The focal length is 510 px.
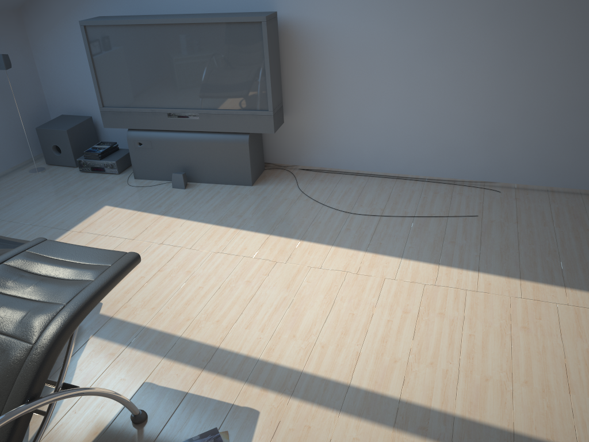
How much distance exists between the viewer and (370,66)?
169 inches

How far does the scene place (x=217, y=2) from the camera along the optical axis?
4468 millimetres

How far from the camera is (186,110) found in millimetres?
4527

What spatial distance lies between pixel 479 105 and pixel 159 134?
2803 mm

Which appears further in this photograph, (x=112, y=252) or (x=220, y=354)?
(x=220, y=354)

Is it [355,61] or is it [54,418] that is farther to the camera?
[355,61]

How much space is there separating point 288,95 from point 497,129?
182cm

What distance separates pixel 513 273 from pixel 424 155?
155 centimetres

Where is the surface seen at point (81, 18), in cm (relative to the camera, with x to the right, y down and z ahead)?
(-209, -199, 500)

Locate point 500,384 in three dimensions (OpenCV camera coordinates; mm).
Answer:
(996, 787, 2463)

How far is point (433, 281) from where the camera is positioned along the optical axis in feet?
10.6

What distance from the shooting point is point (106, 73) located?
4564mm

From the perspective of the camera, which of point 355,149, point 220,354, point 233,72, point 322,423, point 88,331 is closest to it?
point 322,423

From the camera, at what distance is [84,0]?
16.1 ft

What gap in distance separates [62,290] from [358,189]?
2.89 m

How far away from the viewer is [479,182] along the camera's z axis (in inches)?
175

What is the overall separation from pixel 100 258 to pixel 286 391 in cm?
109

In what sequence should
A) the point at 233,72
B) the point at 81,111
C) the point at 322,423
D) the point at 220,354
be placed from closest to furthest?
the point at 322,423, the point at 220,354, the point at 233,72, the point at 81,111

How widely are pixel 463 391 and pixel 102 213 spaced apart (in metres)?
3.22

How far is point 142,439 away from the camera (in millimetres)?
2287

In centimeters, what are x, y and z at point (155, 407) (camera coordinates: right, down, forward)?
(-67, 89, 245)

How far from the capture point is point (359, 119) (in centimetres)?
453

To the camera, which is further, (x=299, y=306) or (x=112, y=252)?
(x=299, y=306)
